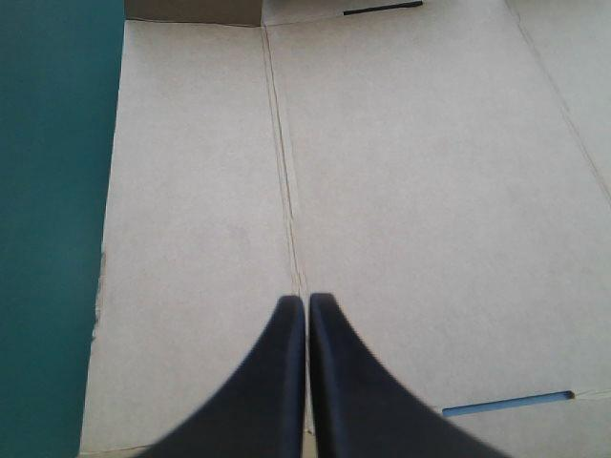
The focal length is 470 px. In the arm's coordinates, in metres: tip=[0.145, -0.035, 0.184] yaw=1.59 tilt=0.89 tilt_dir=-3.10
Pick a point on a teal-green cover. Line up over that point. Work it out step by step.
Teal-green cover: at (60, 47)
Spot straight below the gripper: (317, 400)
Offset right in the image ≈ -0.178 m
Offset up in the image ≈ 0.249 m
Image right, in the arm's axes = (cos(yaw), sin(yaw)) = (cos(1.59), sin(1.59)) = (-0.019, 1.000)
Image up, in the arm's axes = (-sin(yaw), cos(yaw)) = (-1.000, -0.019)
Move = offset right × image right + offset up × image up = -0.178 × (-0.019, 1.000) + 0.249 × (-1.000, -0.019) = (-0.246, -0.183) m
Goal = tip + move = (0.145, -0.035) + (-0.246, -0.183) = (-0.101, -0.218) m
Distance to move = √((-0.246)² + (-0.183)²) = 0.307 m
Lined up before the move (within 0.02 m)? 0.307 ≥ 0.02, so no
